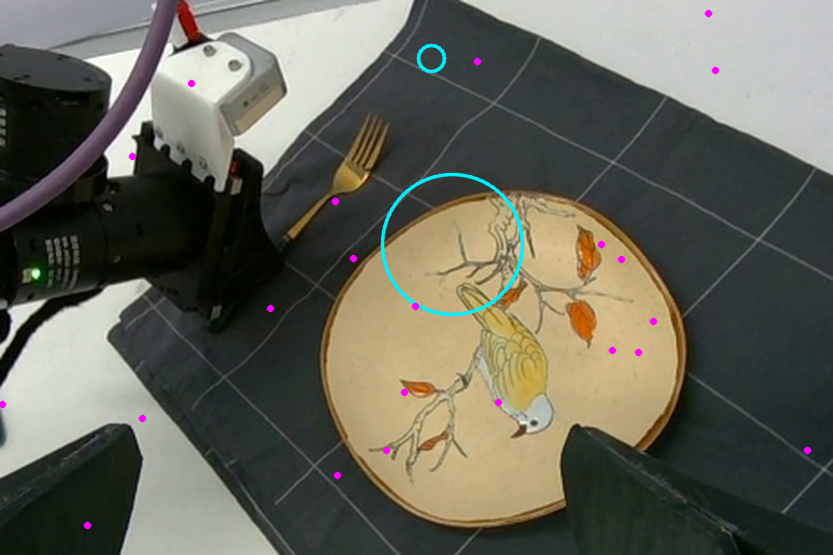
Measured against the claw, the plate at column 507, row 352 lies right.
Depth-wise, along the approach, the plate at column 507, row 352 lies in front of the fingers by 18.1 centimeters.
